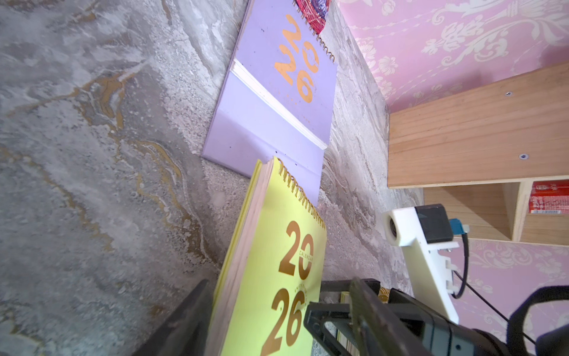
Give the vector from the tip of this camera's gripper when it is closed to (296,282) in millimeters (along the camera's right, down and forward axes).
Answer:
(11, 27, 59)

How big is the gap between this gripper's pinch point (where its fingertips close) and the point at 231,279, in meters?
0.025

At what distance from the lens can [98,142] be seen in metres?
0.112

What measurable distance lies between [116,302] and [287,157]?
168 millimetres

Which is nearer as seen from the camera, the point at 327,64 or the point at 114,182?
the point at 114,182

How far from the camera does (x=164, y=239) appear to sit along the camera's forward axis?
0.130 metres

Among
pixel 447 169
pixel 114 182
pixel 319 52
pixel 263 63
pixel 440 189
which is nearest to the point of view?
pixel 114 182

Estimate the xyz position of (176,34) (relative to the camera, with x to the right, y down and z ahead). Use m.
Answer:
(-0.079, -0.098, 0.149)

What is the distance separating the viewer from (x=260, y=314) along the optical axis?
111 millimetres

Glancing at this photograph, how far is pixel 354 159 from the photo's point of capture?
346mm

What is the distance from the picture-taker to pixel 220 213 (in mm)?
160

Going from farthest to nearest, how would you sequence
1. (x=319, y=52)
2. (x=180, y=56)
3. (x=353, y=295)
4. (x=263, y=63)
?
(x=319, y=52), (x=263, y=63), (x=180, y=56), (x=353, y=295)

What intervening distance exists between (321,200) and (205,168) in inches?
6.25

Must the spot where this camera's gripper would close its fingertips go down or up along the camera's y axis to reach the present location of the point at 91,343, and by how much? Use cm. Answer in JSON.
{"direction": "down", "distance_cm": 3.0}

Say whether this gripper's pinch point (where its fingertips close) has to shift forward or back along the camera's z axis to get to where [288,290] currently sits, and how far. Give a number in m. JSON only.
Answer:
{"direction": "forward", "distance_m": 0.047}

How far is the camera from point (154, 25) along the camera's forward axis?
139 millimetres

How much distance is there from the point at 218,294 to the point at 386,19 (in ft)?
1.697

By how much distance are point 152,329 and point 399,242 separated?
196 mm

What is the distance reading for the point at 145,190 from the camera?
125 millimetres

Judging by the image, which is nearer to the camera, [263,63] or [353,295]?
[353,295]

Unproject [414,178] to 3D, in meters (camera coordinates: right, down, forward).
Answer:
(0.283, 0.007, 0.427)

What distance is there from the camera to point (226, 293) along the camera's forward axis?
0.092 metres

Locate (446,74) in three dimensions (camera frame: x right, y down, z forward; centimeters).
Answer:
(38.2, -21.7, 46.1)

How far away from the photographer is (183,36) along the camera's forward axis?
15.3cm

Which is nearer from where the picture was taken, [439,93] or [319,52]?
[319,52]

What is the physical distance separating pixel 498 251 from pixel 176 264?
37.93 inches

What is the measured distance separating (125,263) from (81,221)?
0.101 ft
